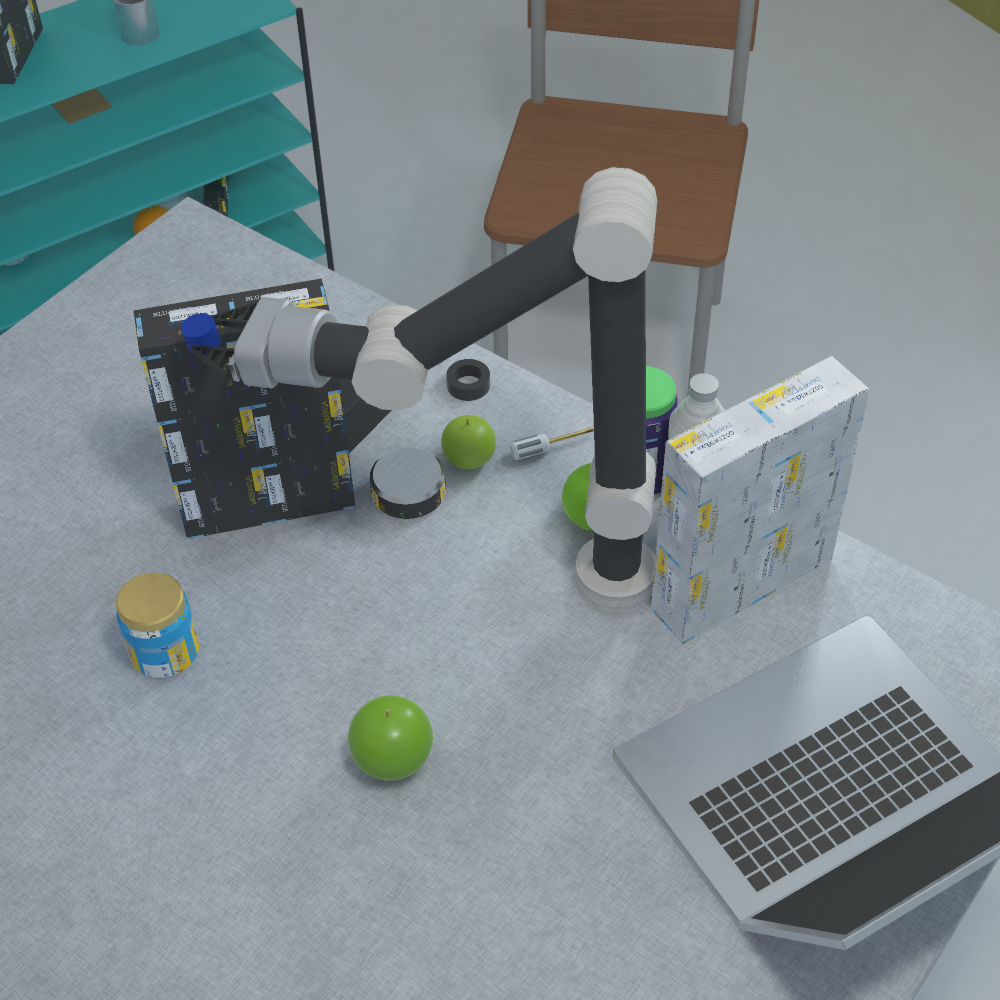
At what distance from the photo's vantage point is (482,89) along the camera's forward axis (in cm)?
396.1

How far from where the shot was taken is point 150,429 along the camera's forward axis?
1.941 meters

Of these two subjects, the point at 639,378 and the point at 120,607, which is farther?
the point at 120,607

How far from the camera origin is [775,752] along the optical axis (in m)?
1.622

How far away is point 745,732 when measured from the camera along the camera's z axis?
163.8 centimetres

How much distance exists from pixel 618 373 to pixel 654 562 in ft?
1.038

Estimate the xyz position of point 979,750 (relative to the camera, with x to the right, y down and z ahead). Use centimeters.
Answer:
(47.6, 24.9, 162.0)

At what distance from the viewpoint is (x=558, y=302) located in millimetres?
3460

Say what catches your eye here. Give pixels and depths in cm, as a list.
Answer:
- laptop (824, 790): 159.2 cm
- cylinder (200, 331): 155.2 cm

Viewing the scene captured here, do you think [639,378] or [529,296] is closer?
[529,296]

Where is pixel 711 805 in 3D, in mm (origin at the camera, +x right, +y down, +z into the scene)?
(205, 297, 1584)

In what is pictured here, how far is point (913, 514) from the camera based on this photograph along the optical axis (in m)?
3.063

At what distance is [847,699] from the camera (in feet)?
5.451

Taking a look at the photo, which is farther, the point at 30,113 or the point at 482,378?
the point at 30,113

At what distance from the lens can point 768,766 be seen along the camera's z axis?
161.0 centimetres

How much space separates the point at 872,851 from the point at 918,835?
0.047 metres

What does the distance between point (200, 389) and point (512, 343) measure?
69.37 inches

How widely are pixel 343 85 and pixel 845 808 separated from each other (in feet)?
9.282
